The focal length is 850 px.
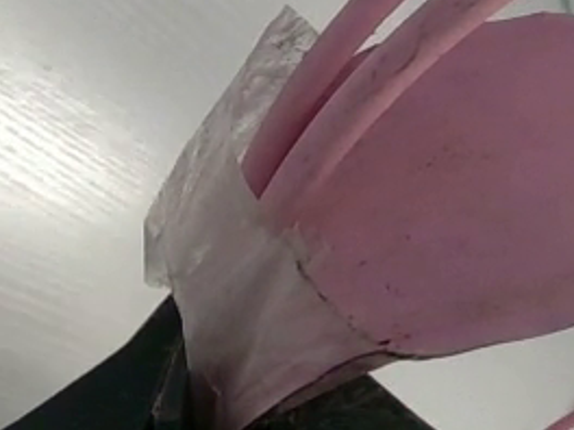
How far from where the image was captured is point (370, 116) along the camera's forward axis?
0.095 meters

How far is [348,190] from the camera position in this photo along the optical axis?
9.5 cm

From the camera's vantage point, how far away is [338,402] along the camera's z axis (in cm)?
8.7

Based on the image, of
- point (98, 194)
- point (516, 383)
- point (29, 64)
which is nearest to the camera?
point (29, 64)

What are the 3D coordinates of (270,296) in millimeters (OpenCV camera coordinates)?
(-2, 9, 94)

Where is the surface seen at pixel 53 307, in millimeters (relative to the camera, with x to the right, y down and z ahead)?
(-86, 34, 311)

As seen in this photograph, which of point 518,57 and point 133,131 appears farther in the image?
point 133,131

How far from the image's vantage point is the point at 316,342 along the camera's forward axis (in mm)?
90

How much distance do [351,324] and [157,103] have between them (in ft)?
0.854

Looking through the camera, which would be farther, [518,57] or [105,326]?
[105,326]

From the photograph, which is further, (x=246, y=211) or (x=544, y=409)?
(x=544, y=409)

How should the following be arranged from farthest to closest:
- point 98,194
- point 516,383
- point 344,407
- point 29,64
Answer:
point 516,383 → point 98,194 → point 29,64 → point 344,407

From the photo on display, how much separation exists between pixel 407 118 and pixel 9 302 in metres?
0.232

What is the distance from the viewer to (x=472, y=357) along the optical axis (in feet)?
1.702

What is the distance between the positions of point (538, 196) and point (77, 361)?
0.846 feet

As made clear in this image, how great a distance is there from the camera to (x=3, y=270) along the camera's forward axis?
0.968 feet

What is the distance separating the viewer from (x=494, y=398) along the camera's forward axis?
0.540 m

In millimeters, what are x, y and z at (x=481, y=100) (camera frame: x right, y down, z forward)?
(22, -13, 98)

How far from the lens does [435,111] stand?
0.098 meters

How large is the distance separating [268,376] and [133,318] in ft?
0.833

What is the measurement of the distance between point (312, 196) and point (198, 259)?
1.7cm

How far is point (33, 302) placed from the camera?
30.4 cm

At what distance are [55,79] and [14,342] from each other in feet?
0.311
